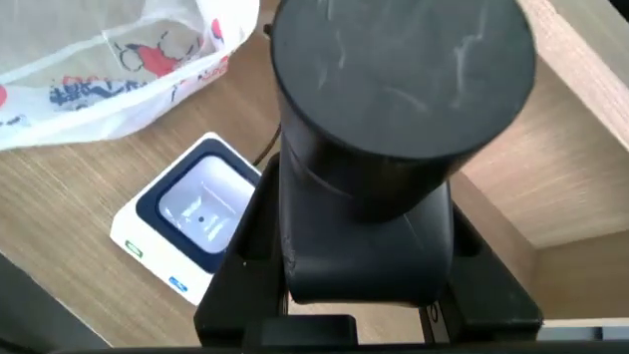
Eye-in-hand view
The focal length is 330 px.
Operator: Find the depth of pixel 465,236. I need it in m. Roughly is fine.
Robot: 0.09
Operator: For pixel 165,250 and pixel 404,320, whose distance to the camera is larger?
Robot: pixel 404,320
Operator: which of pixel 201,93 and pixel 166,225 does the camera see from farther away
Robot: pixel 201,93
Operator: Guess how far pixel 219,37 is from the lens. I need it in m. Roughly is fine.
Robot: 0.30
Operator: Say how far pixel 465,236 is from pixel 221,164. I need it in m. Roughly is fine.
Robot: 0.24
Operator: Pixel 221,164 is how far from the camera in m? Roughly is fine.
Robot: 0.29
